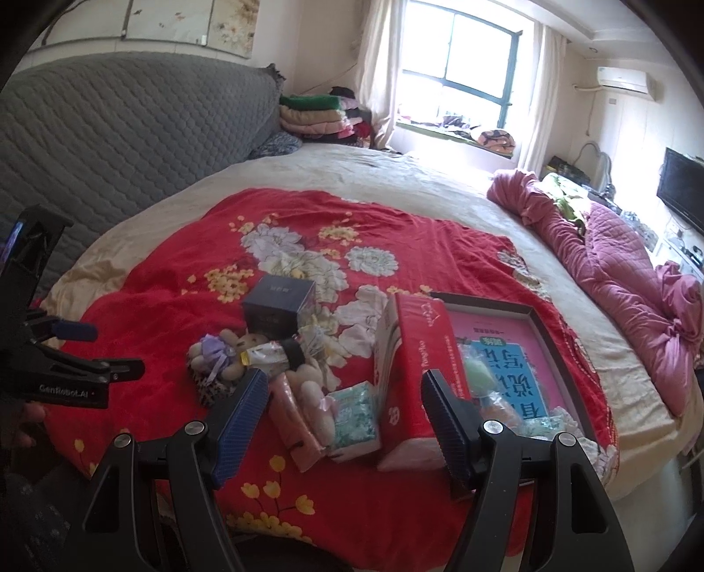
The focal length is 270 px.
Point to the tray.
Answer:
[539, 339]

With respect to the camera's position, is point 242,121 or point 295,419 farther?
point 242,121

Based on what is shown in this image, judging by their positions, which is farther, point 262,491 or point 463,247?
point 463,247

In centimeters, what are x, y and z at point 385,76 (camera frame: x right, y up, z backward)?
(37.4, 219.2, -195.5)

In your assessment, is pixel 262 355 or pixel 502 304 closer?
pixel 262 355

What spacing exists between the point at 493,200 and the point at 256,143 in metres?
1.322

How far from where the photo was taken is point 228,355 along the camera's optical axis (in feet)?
0.935

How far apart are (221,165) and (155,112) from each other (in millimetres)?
483

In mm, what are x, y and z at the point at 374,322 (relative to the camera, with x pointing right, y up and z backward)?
(40, -31, -393)

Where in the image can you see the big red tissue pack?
[416,374]

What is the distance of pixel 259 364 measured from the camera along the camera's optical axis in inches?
10.31

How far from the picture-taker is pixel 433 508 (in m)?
0.201

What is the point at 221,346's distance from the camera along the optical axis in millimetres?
287

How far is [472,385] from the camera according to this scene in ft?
0.916

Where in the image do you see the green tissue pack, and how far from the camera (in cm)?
[354,416], 23.5 cm

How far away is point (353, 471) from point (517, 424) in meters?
0.182

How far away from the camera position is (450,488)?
216 mm

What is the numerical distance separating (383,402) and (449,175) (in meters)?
1.543

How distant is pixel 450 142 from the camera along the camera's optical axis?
246.8 cm

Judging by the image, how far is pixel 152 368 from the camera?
0.904 ft
